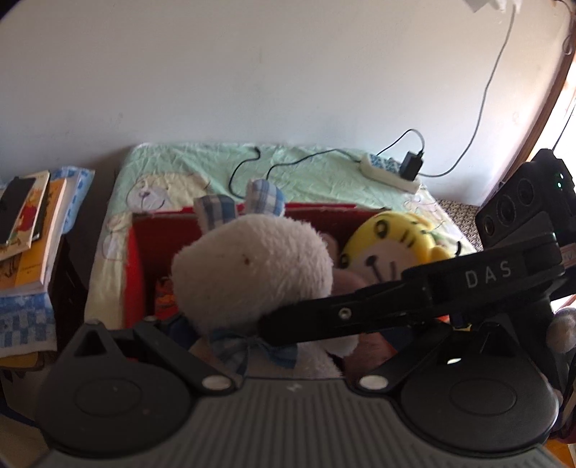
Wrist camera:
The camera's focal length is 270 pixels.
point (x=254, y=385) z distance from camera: 0.059m
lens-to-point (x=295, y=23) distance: 0.436m
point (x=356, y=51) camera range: 0.521m
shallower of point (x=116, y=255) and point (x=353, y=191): Point (x=116, y=255)
